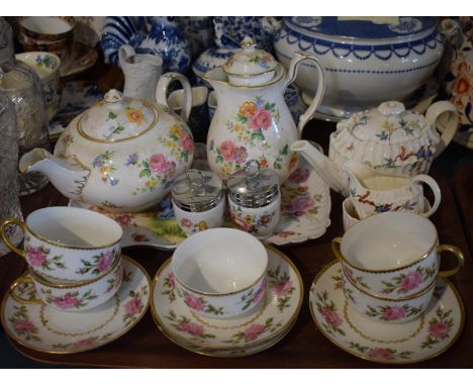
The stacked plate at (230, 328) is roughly 6.3 inches across.
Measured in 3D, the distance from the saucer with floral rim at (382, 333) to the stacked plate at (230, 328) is 6.4 inches.
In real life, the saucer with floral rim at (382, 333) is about 6.2 inches long.
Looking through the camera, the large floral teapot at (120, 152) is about 37.4 inches away.
